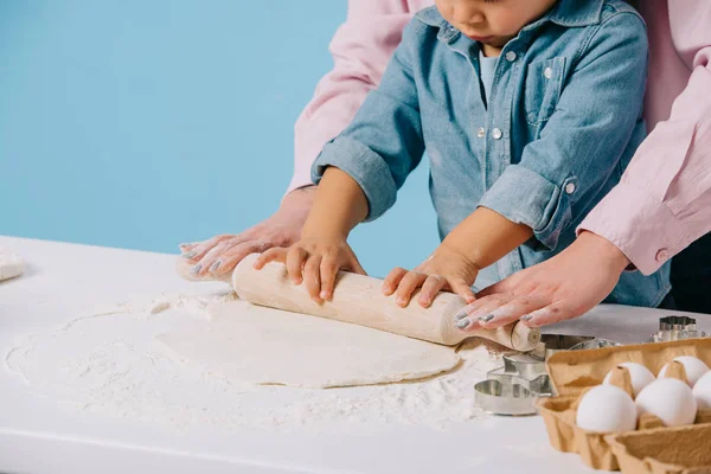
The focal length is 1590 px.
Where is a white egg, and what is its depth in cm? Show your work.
Position in the image: (667, 402)
Endpoints: (638, 395), (696, 410)
Span in pixels = √((696 − 638)² + (410 − 395)²) = 60 px
True span ≈ 4.8 cm
Depth = focal length × true span ÷ span in pixels = 1590 × 4.8 ÷ 60 = 127.2 cm
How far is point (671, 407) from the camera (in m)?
1.264
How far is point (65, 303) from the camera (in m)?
1.763
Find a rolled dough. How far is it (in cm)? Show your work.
Position in the image: (303, 350)
Endpoints: (157, 338), (458, 362)
Span in pixels = √((458 − 157)² + (362 − 338)²) = 302 px
True span ≈ 29.9 cm
Depth = focal length × true span ÷ span in pixels = 1590 × 29.9 ÷ 302 = 157.4 cm
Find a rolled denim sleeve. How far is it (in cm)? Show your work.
Position in the image: (578, 135)
Endpoints: (529, 225), (640, 19)
Span in pixels = √((640 − 529)² + (225 − 19)²) = 234 px
True span ≈ 25.5 cm
Depth = focal length × true span ÷ span in pixels = 1590 × 25.5 ÷ 234 = 173.3 cm
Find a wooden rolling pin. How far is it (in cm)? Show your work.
Position in the image: (367, 307)
Endpoints: (179, 268), (538, 339)
Span in pixels = √((538 − 179)² + (339 − 268)²) = 366 px
True span ≈ 38.2 cm
Depth = focal length × true span ÷ span in pixels = 1590 × 38.2 ÷ 366 = 166.0 cm
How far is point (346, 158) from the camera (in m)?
1.879
